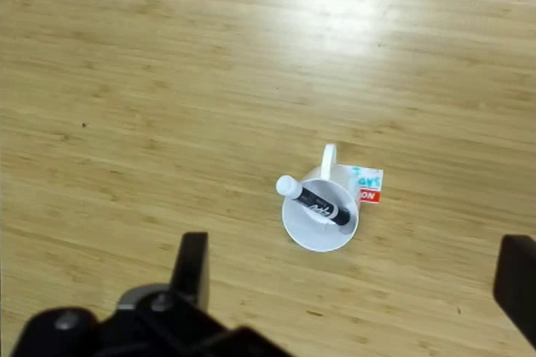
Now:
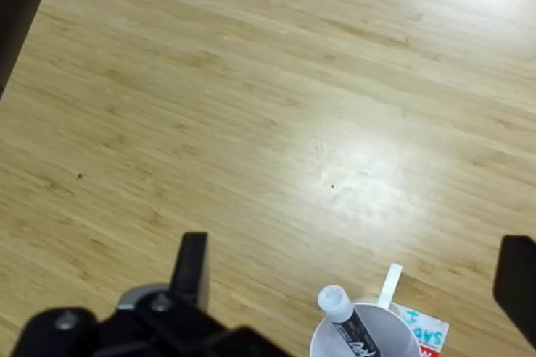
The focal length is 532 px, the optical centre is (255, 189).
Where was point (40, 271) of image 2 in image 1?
[81, 202]
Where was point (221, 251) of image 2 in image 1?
[208, 158]
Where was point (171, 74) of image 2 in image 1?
[126, 25]
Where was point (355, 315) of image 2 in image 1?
[304, 191]
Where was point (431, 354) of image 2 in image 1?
[375, 194]
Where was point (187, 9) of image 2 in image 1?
out of view
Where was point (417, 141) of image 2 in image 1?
[333, 37]
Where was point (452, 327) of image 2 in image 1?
[386, 172]
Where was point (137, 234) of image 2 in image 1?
[142, 159]
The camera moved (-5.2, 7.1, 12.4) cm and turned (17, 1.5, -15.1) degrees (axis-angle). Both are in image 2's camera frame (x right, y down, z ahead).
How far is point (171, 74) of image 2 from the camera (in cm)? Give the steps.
Match in image 1: (126, 25)
Lens distortion: small
Corrected for the turn = (126, 25) rotated by (-17, -1.5, 15.1) degrees = (143, 158)
Disparity in y = 158 − 74 = 84 px
Pixels from centre = 158 − 189 = -31 px
Depth = (focal length × move down − pixels from centre × move ahead) / disparity = (532 × 7.1 − (-31) × 12.4) / 84 = (3777.2 − (-384.4)) / 84 = 4161.6 / 84 = 49.5 cm
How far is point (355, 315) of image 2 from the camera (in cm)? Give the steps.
Match in image 1: (304, 191)
Lens distortion: small
Corrected for the turn = (304, 191) rotated by (-17, -1.5, 15.1) degrees = (268, 364)
Disparity in x = 268 − 355 = -87 px
Pixels from centre = 268 − 255 = 13 px
Depth = (focal length × move right − pixels from centre × move ahead) / disparity = (532 × (-5.2) − 13 × 12.4) / (-87) = (-2766.4 − 161.2) / (-87) = -2927.6 / (-87) = 33.7 cm
